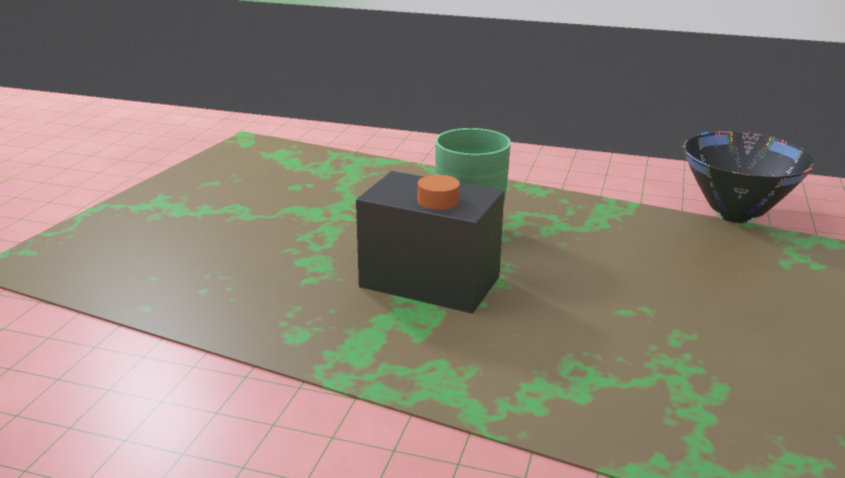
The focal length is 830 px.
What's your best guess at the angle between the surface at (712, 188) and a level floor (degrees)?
59
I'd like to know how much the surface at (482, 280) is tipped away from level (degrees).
90
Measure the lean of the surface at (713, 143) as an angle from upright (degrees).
26
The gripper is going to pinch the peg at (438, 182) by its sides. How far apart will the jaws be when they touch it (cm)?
2.7
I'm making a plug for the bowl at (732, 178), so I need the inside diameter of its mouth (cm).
9.8
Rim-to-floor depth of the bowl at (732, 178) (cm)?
4.9
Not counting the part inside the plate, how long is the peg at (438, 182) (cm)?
1.3
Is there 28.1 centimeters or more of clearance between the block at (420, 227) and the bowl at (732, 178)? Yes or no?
No.
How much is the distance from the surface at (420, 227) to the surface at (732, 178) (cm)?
26.1
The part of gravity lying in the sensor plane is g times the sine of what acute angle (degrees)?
63
